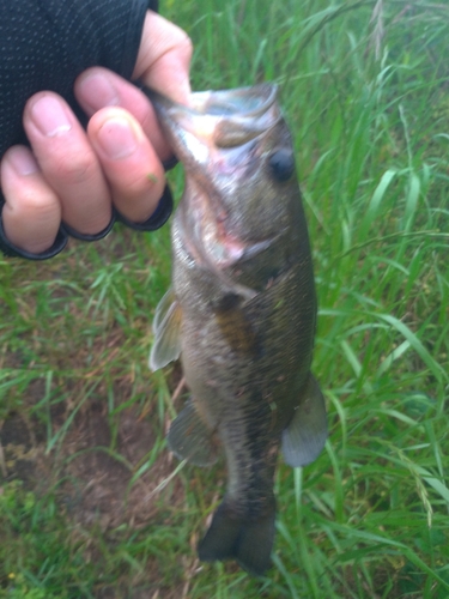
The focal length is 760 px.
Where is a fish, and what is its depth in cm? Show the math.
Location: (240, 309)
Opposite edges: (229, 90), (254, 575)
Apparent size = √((254 - 229)² + (575 - 90)²) = 486 px
True size ≈ 23.0 cm
Depth = focal length × true size / apparent size = 760 × 23.0 / 486 = 36.0 cm
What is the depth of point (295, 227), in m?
0.354
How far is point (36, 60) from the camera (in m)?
0.309
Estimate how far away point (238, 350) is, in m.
0.367
